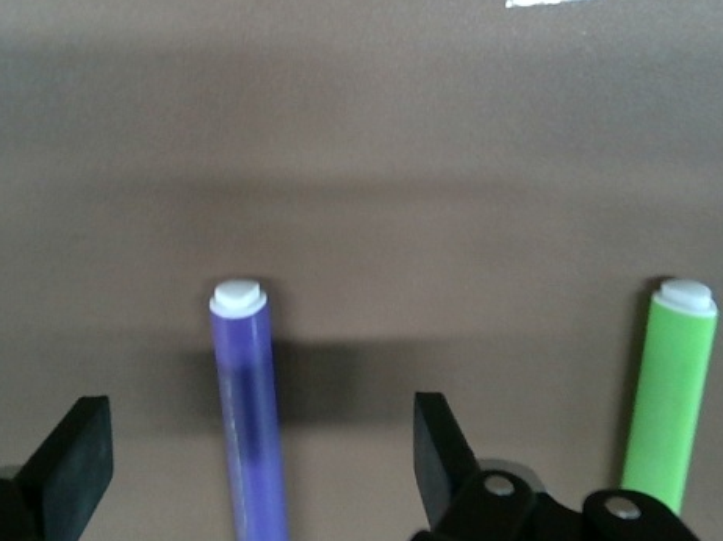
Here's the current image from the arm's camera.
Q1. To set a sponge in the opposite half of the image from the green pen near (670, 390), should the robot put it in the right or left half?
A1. left

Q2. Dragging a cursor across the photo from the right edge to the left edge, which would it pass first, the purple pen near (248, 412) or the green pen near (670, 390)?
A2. the green pen

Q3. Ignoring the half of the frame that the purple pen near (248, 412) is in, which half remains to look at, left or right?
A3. right

